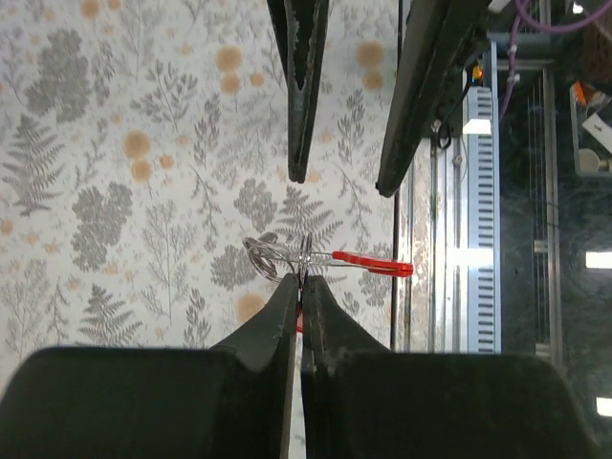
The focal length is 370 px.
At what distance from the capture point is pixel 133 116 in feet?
1.754

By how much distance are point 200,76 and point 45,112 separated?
240 mm

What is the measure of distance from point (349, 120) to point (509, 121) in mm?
213

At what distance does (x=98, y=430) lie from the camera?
0.029 m

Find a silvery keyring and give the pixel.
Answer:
(272, 254)

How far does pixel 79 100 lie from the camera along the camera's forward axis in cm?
54.5

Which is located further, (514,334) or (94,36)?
(94,36)

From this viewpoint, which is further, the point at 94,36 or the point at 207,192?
the point at 94,36

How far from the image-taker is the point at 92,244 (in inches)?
20.19

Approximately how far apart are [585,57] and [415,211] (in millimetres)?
316

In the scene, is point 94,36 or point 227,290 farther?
point 94,36

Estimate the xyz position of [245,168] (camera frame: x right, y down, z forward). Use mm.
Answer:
(-86, -90, 511)

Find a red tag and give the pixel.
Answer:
[374, 264]

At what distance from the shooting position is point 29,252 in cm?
51.9

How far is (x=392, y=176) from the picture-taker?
105mm

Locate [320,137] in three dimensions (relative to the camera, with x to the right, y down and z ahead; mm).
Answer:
(17, -133, 509)

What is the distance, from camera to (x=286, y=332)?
0.280 feet

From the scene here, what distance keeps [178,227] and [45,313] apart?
21.9 cm

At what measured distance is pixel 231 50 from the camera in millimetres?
537
